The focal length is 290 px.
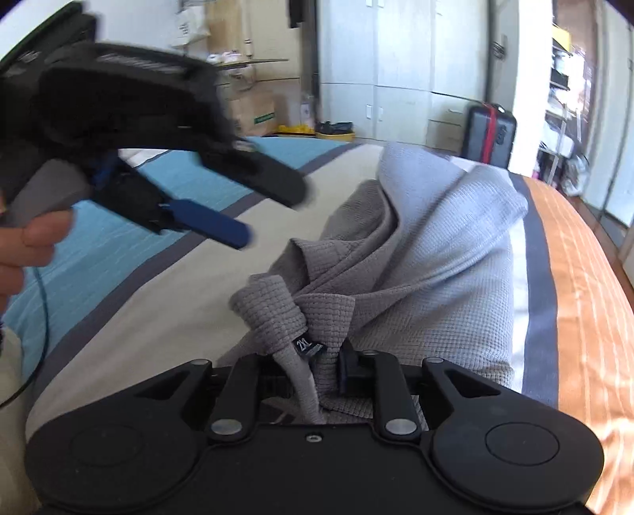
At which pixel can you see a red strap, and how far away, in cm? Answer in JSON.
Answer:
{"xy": [491, 135], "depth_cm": 87.2}

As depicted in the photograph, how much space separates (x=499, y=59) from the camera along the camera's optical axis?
40.25 inches

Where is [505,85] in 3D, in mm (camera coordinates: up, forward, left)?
(906, 972, -928)

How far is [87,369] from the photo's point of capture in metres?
0.17

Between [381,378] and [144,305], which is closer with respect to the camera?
[381,378]

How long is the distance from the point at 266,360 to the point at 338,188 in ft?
1.09

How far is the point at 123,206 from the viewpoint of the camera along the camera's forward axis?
0.389 ft

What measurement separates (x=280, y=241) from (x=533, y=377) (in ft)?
0.84

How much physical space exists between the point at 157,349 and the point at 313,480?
0.18 meters

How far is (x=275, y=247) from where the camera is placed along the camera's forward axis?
282 mm

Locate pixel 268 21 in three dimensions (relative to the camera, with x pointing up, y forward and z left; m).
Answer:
(1.740, 1.462, 0.301)

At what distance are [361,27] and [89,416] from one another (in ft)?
6.39

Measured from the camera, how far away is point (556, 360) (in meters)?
0.16

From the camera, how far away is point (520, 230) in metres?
0.31

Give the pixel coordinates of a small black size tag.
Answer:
(307, 348)

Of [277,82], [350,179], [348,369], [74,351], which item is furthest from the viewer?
[277,82]

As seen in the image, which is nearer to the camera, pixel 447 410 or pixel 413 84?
pixel 447 410

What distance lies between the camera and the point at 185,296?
23.1 cm

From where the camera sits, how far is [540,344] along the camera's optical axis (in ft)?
0.58
